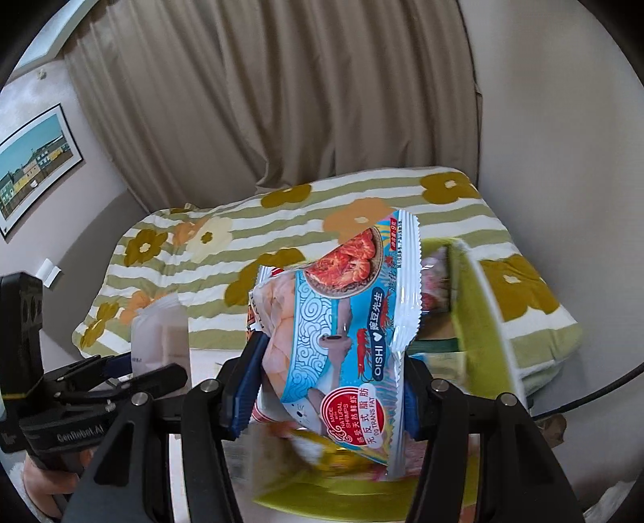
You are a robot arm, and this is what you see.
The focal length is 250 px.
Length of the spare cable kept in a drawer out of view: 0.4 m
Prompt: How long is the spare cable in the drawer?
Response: 0.4 m

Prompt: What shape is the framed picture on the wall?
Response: Rectangular

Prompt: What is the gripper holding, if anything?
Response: It is holding a shiny, mostly blue and red food packet.

Prompt: Could you check which is nearer to the camera, pixel (457,363) or pixel (216,322)?
Response: pixel (457,363)

Prompt: I want to know how far the green box near (479,306) is from the camera. (Unit: inches) A rough figure will do.
Response: 10

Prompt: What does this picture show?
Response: A black gripper holds a colourful food packet over a yellow-green bin, with a bed with a striped, flowered cover and a closed curtain behind.

Prompt: Which sits in front relative to the camera, pixel (311,185) or pixel (368,311)?
Response: pixel (368,311)

